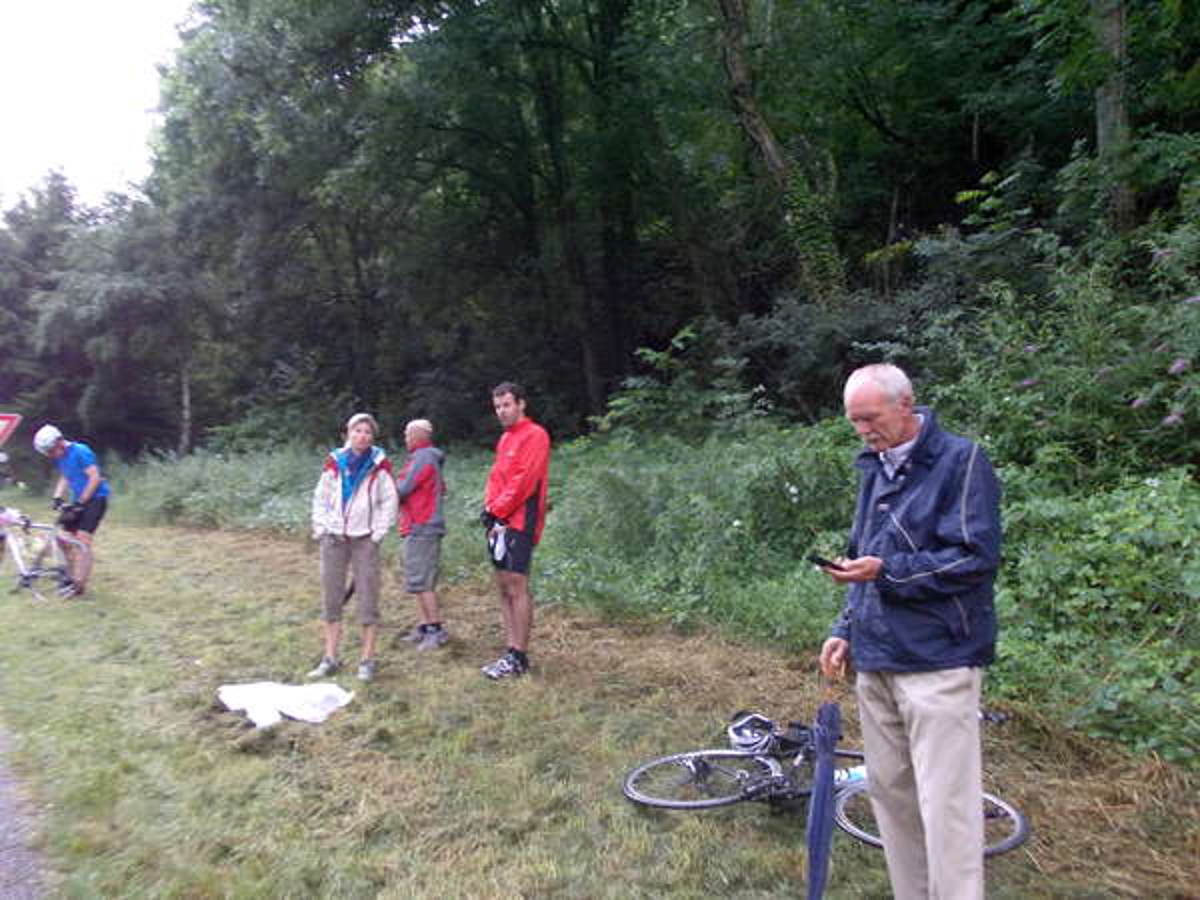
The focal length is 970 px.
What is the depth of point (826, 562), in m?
2.543
